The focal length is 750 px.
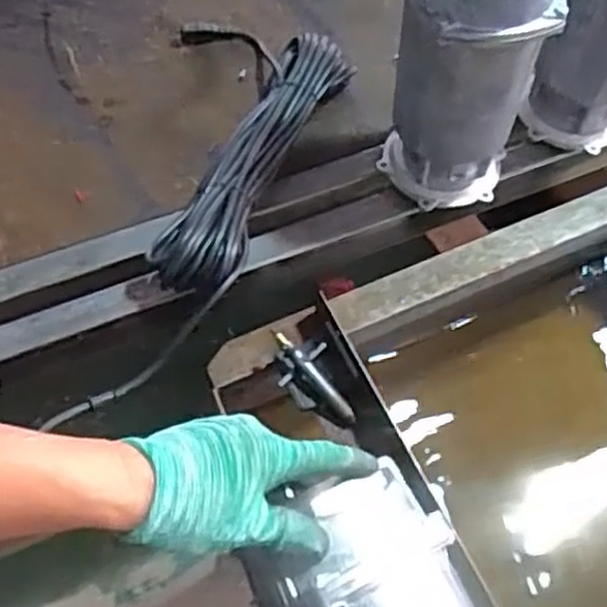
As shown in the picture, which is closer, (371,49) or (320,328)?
(320,328)

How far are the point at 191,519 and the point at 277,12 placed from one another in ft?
2.275

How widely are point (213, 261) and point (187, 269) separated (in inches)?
0.99

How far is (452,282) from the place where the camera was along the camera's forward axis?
749 mm

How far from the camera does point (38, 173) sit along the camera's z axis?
32.39 inches

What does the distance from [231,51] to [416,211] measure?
0.321 meters

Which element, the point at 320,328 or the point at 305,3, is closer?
the point at 320,328

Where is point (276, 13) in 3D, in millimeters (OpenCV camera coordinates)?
(-34, -369, 931)

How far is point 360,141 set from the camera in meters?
0.835

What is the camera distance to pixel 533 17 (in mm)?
574

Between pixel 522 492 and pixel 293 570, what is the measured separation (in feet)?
1.367

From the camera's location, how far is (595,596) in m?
0.771

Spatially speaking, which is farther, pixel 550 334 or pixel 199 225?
pixel 550 334

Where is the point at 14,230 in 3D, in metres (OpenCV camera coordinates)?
(-0.295, -0.077, 0.779)

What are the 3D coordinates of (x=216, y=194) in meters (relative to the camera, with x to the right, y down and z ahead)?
(-0.083, -0.106, 0.723)

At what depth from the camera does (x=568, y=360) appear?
0.882m

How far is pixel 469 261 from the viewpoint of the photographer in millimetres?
751

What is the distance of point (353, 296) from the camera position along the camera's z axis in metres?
0.739

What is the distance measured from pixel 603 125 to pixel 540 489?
413mm

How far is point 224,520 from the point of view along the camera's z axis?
46.0 centimetres

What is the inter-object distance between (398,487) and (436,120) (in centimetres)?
34.7

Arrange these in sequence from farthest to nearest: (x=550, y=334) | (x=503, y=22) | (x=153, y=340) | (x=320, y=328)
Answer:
(x=550, y=334) > (x=153, y=340) > (x=320, y=328) > (x=503, y=22)

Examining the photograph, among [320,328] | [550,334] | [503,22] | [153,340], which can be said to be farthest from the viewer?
[550,334]
